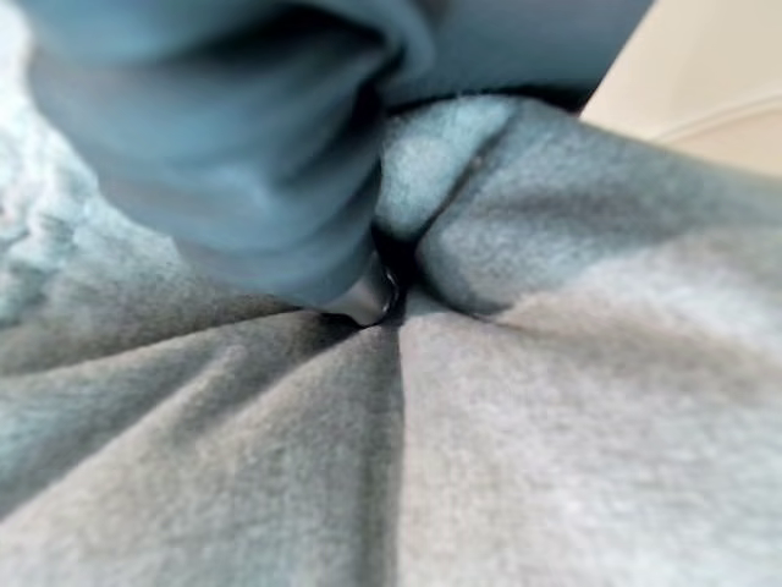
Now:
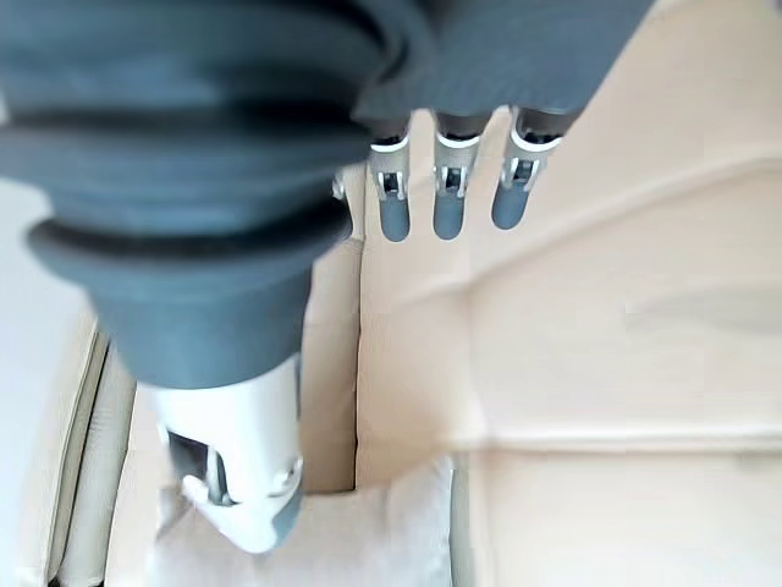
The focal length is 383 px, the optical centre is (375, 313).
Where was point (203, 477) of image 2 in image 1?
moved
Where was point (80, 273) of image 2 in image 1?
moved
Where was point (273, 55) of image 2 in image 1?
on the gripper
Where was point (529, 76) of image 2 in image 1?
moved
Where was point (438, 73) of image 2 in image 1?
moved
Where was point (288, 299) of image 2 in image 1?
on the gripper
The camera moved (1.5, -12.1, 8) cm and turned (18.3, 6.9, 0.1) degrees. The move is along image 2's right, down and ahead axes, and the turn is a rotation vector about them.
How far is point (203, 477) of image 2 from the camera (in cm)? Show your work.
In image 1: it moved, so can't triangulate
Depth ≈ 6.7 cm
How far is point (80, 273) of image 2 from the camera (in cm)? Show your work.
In image 1: it moved, so can't triangulate
Depth ≈ 5.0 cm
